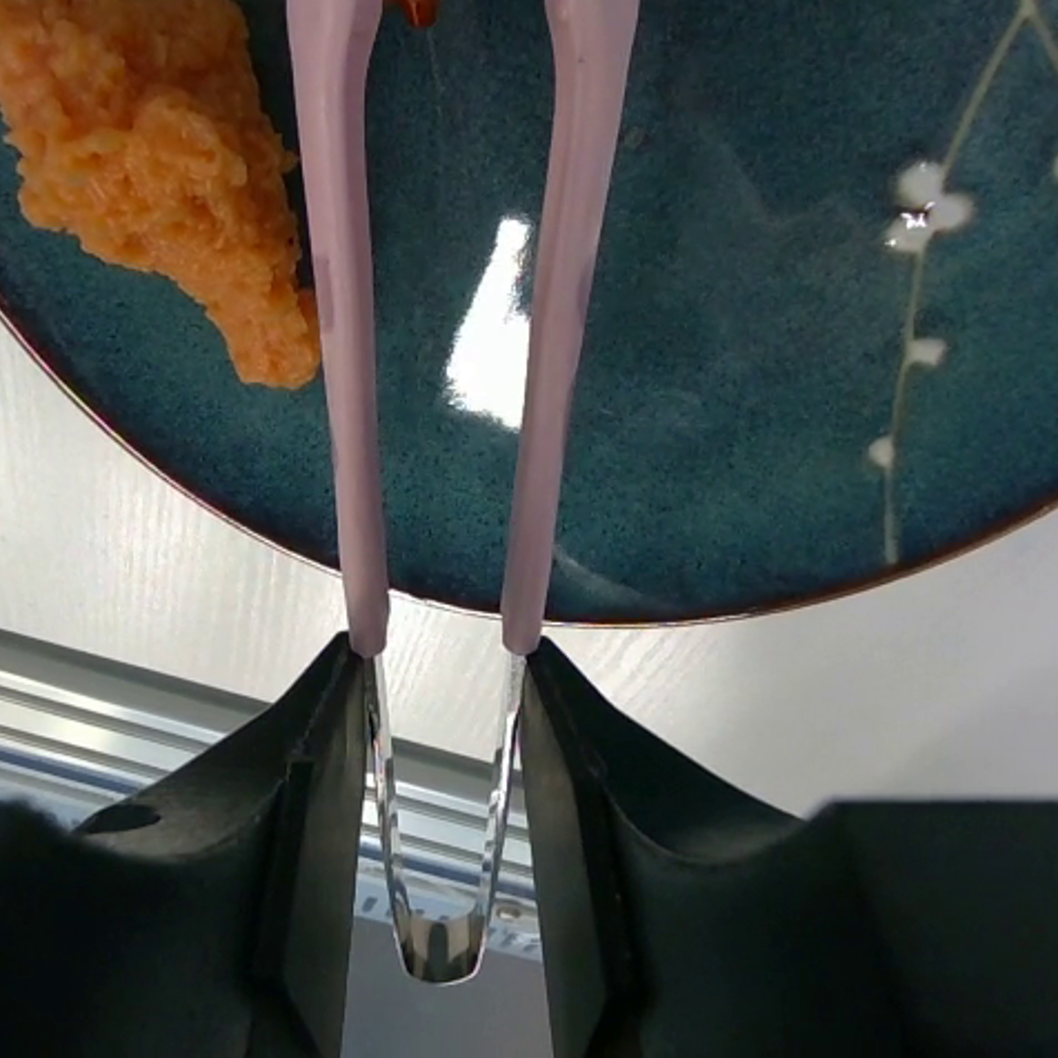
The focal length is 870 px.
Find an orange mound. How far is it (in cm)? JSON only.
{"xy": [156, 158], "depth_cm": 11.0}
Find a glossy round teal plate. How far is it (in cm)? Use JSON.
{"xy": [872, 345], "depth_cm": 15.4}
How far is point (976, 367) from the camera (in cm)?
14.8
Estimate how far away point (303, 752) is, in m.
0.092
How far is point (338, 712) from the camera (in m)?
0.105
